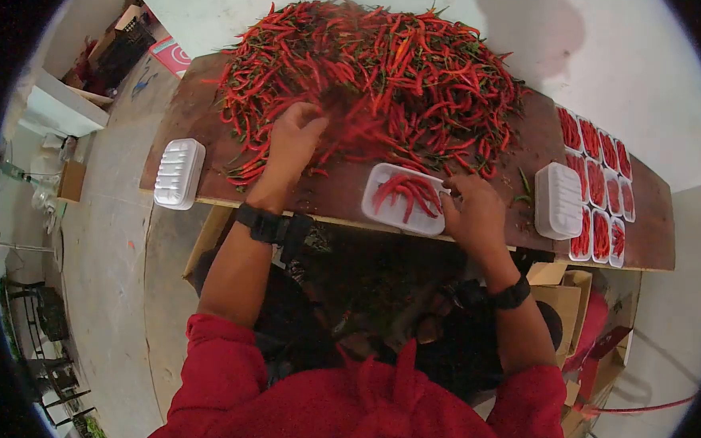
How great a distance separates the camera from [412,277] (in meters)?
0.685

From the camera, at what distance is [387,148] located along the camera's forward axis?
38.9cm

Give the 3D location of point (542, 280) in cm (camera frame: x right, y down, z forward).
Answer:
(48.3, 15.4, 46.3)

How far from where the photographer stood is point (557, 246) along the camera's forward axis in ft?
1.193

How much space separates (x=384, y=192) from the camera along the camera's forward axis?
15.01 inches

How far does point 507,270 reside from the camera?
0.247 meters

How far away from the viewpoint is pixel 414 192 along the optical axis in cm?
37.8

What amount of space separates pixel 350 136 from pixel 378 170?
0.253ft

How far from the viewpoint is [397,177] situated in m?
0.384

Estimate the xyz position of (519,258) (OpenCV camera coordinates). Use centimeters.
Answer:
(36.7, 8.4, 43.6)

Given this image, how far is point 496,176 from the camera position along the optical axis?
0.384 meters

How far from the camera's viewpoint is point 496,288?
254 millimetres

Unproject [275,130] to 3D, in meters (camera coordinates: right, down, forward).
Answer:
(-0.095, -0.112, 0.286)
